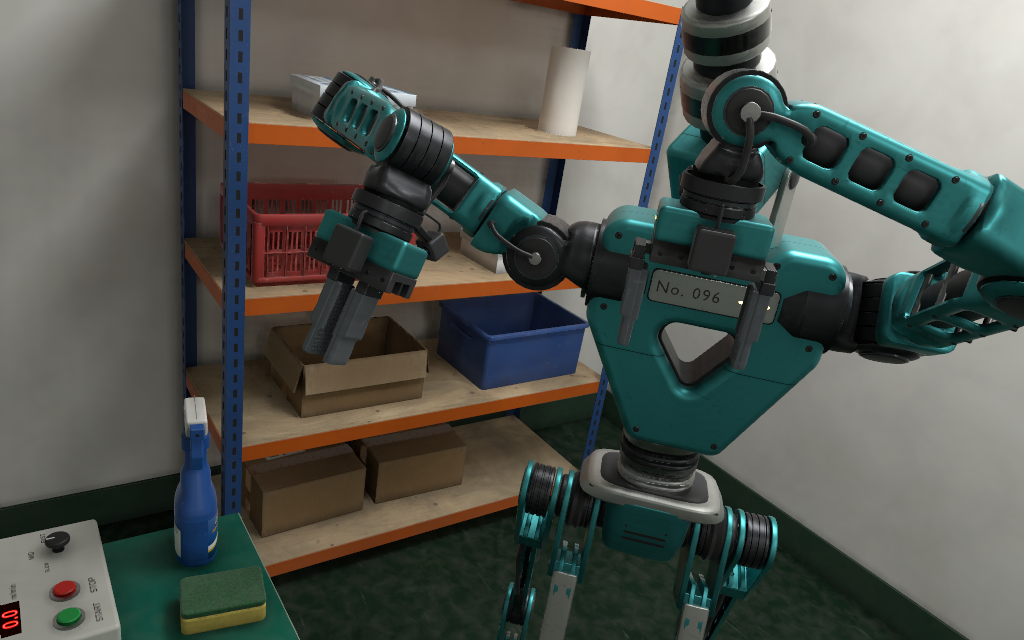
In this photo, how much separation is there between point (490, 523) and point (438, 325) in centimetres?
67.7

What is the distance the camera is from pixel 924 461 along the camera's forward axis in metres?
2.045

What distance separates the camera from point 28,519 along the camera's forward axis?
6.333ft

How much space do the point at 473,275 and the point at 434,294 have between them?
0.154 m

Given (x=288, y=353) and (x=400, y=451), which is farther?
(x=400, y=451)

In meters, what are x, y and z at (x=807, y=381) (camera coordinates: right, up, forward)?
(0.951, -0.198, 2.324)

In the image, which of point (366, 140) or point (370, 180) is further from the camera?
point (366, 140)

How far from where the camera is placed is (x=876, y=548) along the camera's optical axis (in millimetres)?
2184

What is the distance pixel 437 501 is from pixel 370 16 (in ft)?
4.639

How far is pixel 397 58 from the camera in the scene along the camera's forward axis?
2.024 meters

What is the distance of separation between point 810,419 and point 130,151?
6.894ft

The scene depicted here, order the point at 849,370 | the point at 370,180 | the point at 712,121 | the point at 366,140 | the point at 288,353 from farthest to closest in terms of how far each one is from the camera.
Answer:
the point at 849,370
the point at 288,353
the point at 366,140
the point at 370,180
the point at 712,121

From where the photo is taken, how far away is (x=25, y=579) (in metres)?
0.813

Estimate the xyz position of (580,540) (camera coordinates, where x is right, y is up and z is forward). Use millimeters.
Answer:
(220, -708, 2319)

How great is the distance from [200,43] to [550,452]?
168.4 cm

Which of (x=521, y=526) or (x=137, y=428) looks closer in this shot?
(x=521, y=526)

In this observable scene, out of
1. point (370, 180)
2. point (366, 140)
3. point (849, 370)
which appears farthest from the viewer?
point (849, 370)

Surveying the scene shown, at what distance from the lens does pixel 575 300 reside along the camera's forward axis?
109.97 inches

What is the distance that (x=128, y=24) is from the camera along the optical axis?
5.380ft

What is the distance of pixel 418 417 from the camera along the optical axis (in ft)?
6.442

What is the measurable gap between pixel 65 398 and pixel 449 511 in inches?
42.84

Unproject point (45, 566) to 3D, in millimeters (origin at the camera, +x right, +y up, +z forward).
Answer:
(-539, -285, 834)

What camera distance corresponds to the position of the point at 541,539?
1.186m
